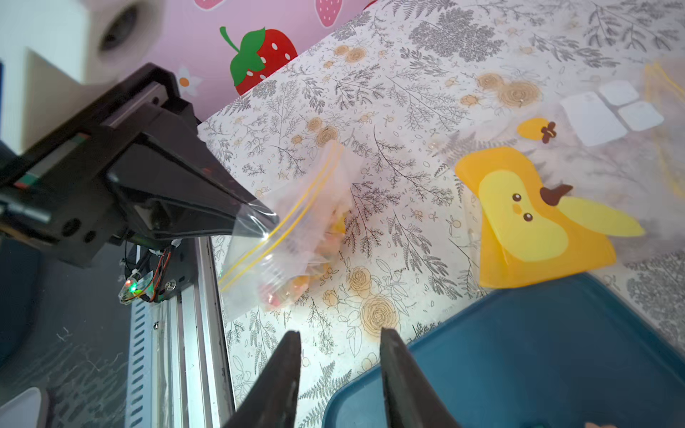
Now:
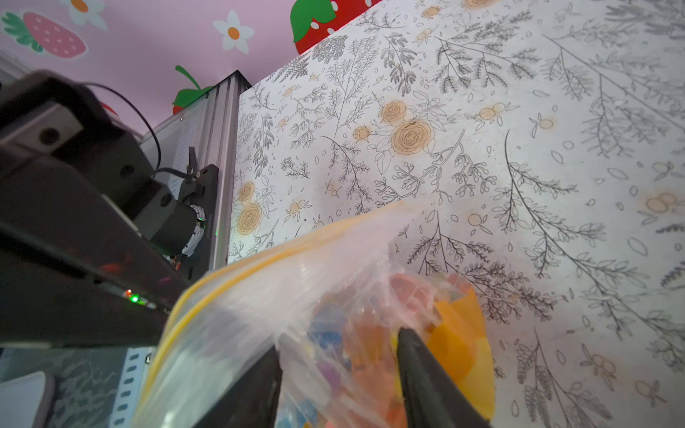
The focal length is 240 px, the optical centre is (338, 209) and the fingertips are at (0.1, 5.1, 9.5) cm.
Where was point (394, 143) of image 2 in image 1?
[318, 142]
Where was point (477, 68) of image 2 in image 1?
[356, 95]
